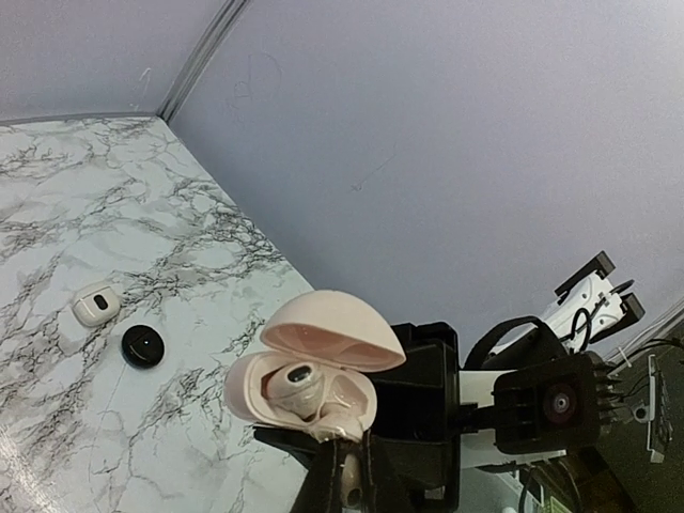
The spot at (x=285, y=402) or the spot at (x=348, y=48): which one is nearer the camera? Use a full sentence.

Between the spot at (x=285, y=402) and the spot at (x=348, y=48), the one closer to the camera is the spot at (x=285, y=402).

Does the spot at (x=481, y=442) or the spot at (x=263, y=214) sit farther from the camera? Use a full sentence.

Given the spot at (x=481, y=442) and the spot at (x=263, y=214), the farther one from the lens is the spot at (x=263, y=214).

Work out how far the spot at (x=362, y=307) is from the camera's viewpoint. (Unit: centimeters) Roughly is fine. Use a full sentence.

The distance from the camera to the spot at (x=362, y=307) is 11 centimetres.

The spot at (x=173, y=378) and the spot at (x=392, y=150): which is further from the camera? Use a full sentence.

Out of the spot at (x=173, y=378) and the spot at (x=392, y=150), the one further from the camera is the spot at (x=392, y=150).

